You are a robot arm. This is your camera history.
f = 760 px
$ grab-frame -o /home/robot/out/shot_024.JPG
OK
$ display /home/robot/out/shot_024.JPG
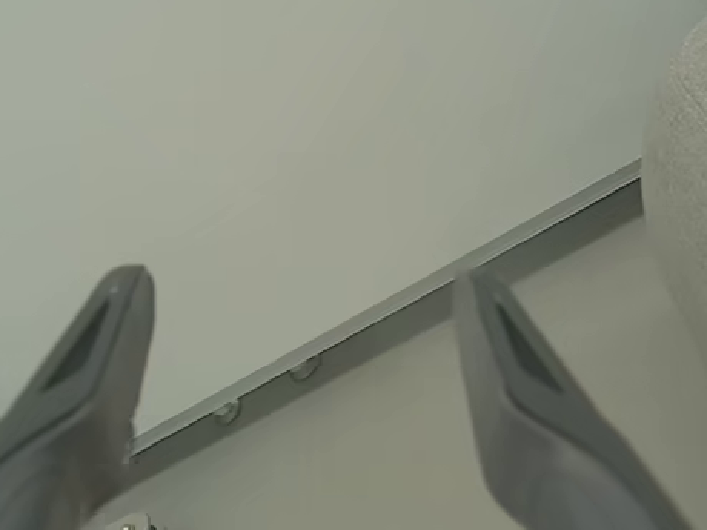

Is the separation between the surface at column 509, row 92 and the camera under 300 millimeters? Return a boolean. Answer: false
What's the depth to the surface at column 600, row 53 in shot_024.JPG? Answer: 667 millimeters
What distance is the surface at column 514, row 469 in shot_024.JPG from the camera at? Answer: 88 millimeters
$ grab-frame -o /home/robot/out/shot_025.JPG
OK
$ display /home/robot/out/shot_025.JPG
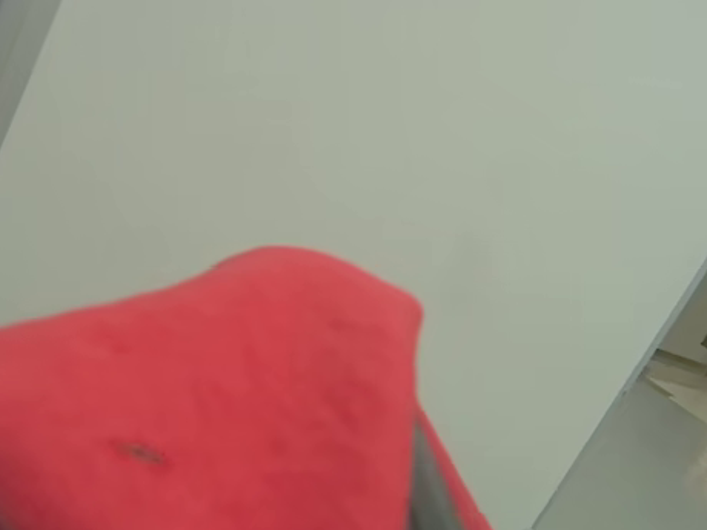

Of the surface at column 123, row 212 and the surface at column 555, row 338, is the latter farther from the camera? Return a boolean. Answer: true
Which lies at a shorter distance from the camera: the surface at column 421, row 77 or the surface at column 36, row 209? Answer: the surface at column 36, row 209
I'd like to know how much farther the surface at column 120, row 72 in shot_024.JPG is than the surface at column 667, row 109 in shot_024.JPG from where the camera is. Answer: 230 millimeters
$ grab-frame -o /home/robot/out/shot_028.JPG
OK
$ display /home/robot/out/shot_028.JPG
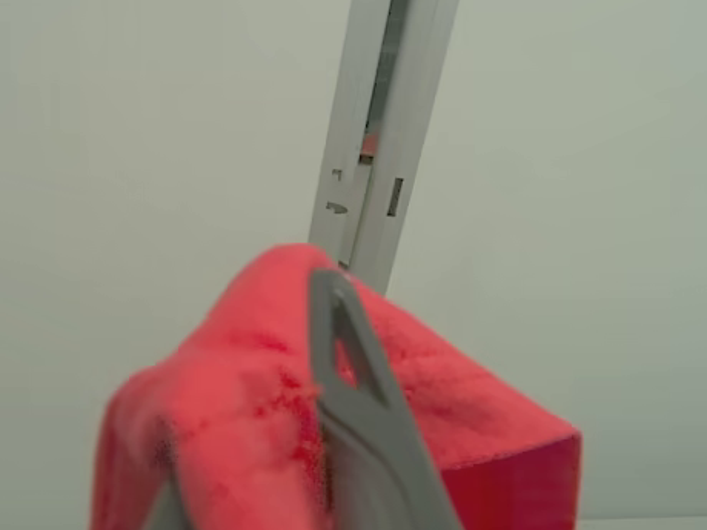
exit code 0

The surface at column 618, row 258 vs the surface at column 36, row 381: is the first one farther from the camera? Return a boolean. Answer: true
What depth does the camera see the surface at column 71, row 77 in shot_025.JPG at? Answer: 520 millimeters
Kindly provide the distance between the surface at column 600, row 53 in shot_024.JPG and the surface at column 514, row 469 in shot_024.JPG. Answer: 645 millimeters
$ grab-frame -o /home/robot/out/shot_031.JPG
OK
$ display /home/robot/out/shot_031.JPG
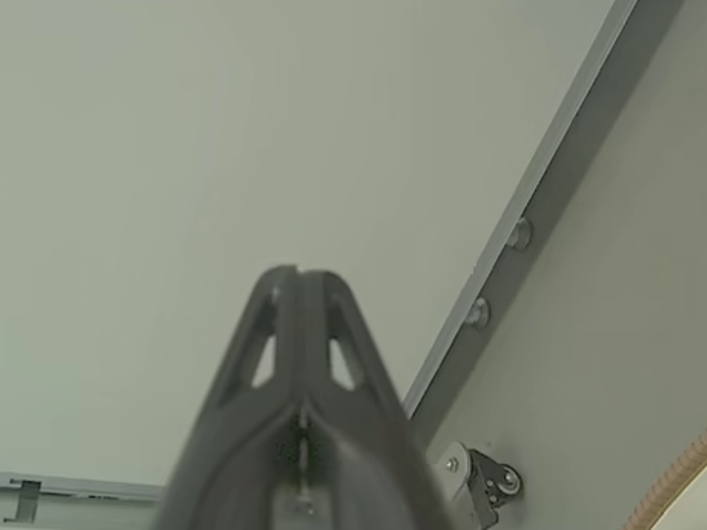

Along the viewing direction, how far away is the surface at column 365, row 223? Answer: 760 millimeters
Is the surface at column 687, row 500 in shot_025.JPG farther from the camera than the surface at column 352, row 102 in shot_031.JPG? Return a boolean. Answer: true
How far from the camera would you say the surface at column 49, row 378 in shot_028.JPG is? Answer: 641 millimeters
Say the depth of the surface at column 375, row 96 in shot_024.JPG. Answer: 662 millimeters
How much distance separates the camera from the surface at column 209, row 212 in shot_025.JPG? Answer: 635 millimeters
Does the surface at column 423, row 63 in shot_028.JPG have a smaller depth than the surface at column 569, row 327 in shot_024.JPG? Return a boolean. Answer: true
